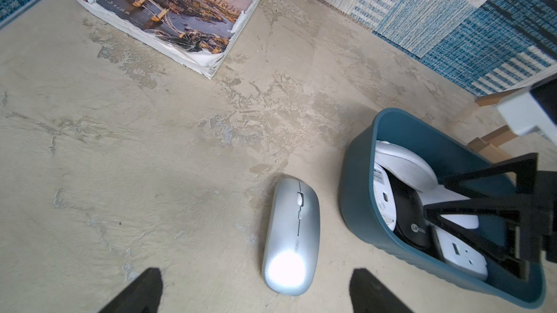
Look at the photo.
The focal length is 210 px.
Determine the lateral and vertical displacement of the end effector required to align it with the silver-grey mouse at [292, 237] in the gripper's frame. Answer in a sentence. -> The in-plane displacement from the gripper axis to the silver-grey mouse at [292, 237] amounts to 3.2 cm to the right and 6.8 cm down.
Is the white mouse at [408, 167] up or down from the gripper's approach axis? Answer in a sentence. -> For pointing at the white mouse at [408, 167], the required vertical shift in the tool frame is down.
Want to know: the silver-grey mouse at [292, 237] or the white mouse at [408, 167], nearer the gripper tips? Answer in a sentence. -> Checking the silver-grey mouse at [292, 237] against the white mouse at [408, 167], the one nearer my gripper is the silver-grey mouse.
